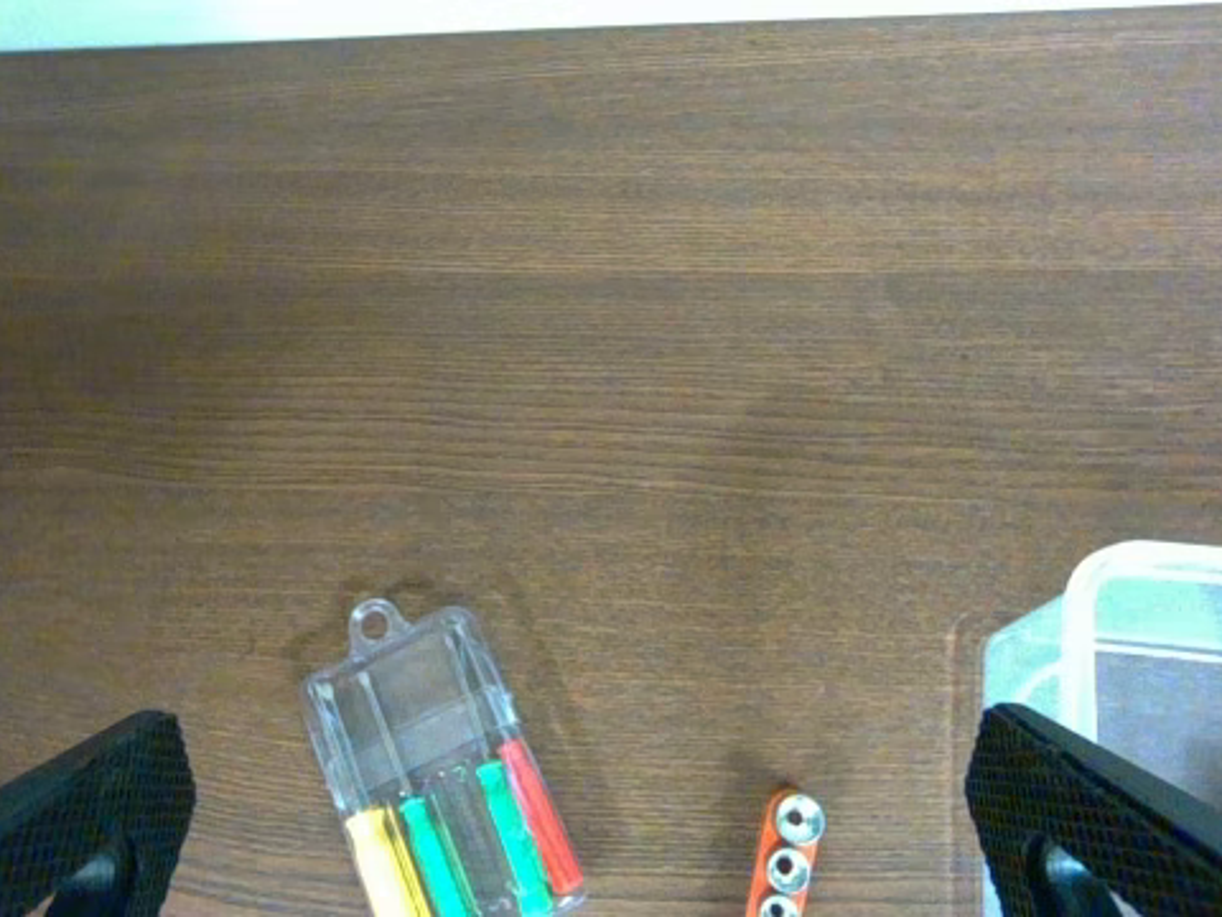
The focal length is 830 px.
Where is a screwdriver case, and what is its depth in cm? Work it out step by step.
Location: (456, 831)
Edges: (333, 803), (520, 736)
Size in the image = sqrt((520 - 333)**2 + (803 - 736)**2) = 199 px
Physical size ~ 7.4 cm
Distance = focal length * physical size / size in the image = 830 * 7.4 / 199 = 30.9 cm
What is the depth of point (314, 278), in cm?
39.3
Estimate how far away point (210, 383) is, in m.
0.379
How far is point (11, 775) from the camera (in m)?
0.327
